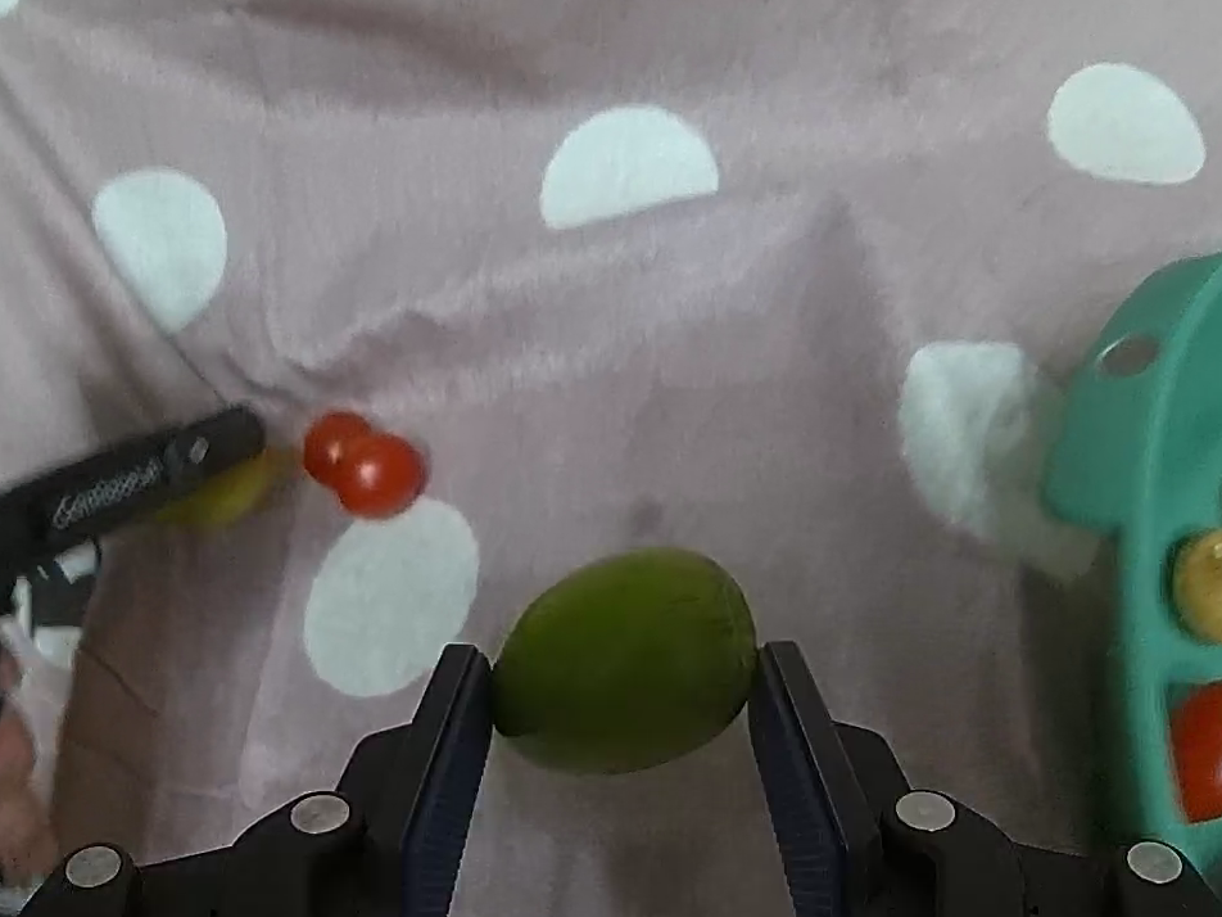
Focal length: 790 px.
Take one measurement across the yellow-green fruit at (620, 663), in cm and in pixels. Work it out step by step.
Actual span ≈ 3.1 cm
Edge pixels: (588, 566), (654, 764)
Span in pixels = √((654 - 588)² + (764 - 566)²) = 209 px
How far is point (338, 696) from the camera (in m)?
0.228
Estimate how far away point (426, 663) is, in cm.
22.5
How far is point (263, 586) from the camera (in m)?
0.266
